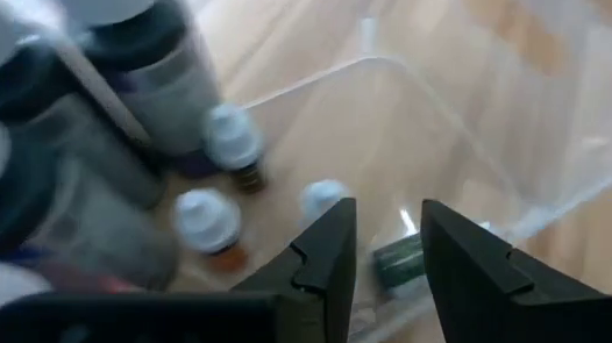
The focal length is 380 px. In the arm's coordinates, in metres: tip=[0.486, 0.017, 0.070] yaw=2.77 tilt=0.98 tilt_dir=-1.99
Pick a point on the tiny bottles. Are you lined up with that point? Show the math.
Tiny bottles: at (207, 220)
Where the gripper would land if lowered straight down: (377, 276)
Offset right in the image ≈ -0.059 m
Offset up in the image ≈ 0.005 m
Image right, in the arm's axes = (cos(yaw), sin(yaw)) = (cos(2.77), sin(2.77)) = (-0.932, 0.363)
Image up, in the arm's axes = (-sin(yaw), cos(yaw)) = (-0.363, -0.932)
Move = offset right × image right + offset up × image up = -0.059 × (-0.932, 0.363) + 0.005 × (-0.363, -0.932) = (0.053, -0.026) m
Target = tip + move = (0.486, 0.017) + (0.053, -0.026) = (0.539, -0.009) m
Length of the move = √(0.053² + (-0.026)²) = 0.059 m
Lined up (within 0.02 m)? 0.059 ≥ 0.02, so no
